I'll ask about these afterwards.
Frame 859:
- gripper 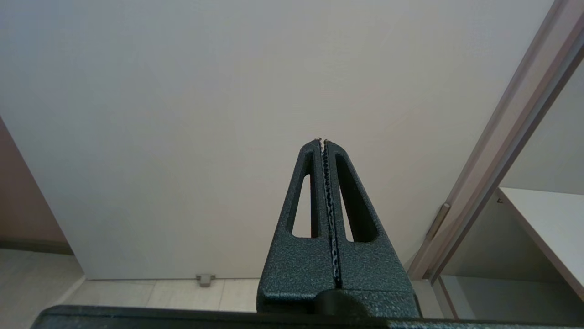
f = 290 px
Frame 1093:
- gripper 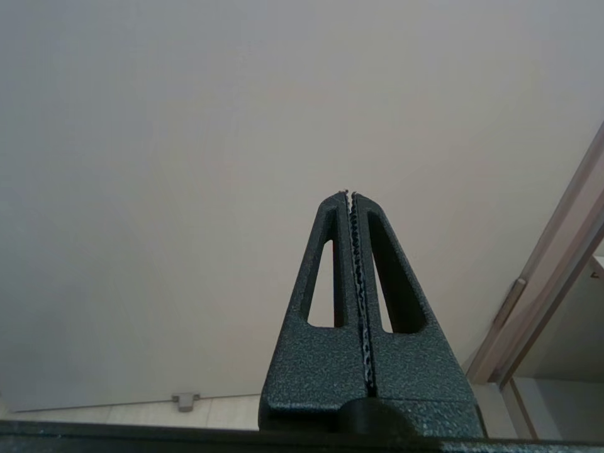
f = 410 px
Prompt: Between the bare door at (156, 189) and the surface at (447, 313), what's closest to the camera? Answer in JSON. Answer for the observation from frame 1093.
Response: {"estimate": "bare door at (156, 189)"}

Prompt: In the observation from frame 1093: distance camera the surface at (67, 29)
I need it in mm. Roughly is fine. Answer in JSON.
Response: {"estimate_mm": 437}

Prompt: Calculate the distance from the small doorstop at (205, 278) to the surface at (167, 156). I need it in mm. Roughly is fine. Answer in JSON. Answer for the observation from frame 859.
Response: {"estimate_mm": 403}

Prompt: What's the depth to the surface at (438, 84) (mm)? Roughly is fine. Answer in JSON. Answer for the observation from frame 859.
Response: {"estimate_mm": 514}

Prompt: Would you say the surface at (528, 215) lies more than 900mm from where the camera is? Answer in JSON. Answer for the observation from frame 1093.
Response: {"estimate": false}

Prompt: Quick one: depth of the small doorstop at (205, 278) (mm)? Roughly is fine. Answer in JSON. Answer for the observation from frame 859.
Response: {"estimate_mm": 812}

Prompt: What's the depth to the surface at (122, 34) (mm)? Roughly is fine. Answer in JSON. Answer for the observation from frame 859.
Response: {"estimate_mm": 445}

